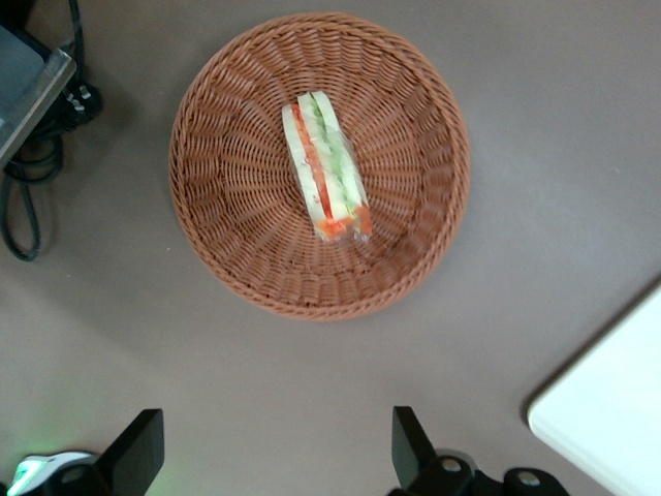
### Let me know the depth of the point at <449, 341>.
Close to 48.3 cm.

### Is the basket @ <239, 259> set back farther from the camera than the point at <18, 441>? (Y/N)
N

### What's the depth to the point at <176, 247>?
About 47.3 cm from the camera.

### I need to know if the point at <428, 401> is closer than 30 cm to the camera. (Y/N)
N

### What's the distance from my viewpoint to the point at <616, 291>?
45.5 cm or so.

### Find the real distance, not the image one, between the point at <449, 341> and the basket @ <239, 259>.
It's about 26.7 cm.

